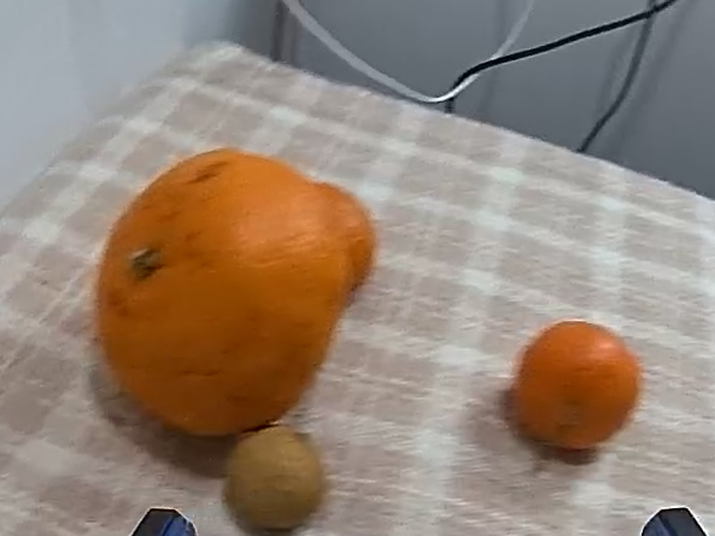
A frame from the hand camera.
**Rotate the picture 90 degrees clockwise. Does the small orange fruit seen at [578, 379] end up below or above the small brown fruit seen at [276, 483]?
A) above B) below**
B

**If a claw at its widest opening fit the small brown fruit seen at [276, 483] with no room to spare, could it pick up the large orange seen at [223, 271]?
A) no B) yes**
A

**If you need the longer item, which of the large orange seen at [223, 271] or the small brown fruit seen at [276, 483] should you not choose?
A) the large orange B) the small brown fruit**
B

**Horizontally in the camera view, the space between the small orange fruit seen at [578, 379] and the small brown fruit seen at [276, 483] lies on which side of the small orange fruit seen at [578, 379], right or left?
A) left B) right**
A

